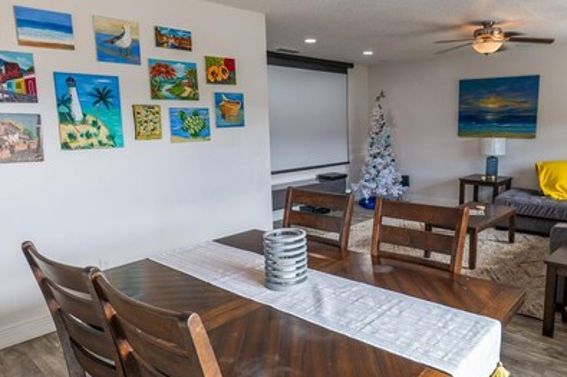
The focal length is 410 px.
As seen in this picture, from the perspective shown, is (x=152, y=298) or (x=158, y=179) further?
(x=158, y=179)

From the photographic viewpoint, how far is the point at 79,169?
3.10 meters

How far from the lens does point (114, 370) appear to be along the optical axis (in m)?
1.36

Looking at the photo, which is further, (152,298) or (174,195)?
(174,195)

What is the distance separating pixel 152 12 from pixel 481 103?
15.6 feet

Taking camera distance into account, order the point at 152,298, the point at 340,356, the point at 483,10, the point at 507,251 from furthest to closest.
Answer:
the point at 507,251 → the point at 483,10 → the point at 152,298 → the point at 340,356

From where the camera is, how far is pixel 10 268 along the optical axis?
116 inches

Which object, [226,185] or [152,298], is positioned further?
[226,185]

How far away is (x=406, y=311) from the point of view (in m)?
1.36

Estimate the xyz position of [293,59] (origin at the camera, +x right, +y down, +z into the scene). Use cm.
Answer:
(19, -193, 621)

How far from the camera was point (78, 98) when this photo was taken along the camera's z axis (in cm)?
304

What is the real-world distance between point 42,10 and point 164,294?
7.33 feet

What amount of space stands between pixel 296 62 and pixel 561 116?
152 inches

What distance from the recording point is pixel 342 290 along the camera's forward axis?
1576mm

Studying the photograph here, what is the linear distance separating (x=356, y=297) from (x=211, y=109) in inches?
103

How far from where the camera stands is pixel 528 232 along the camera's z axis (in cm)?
474

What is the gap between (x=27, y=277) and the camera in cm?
300

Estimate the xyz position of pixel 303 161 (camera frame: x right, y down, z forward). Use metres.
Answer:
(0.36, -0.44, 6.74)

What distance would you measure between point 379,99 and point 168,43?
448cm

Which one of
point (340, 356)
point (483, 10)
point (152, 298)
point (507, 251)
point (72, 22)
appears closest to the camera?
point (340, 356)

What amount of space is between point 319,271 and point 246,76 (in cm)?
258

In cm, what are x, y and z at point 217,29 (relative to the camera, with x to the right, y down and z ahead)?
(-54, -137, 367)

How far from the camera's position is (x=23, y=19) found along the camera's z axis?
2813mm
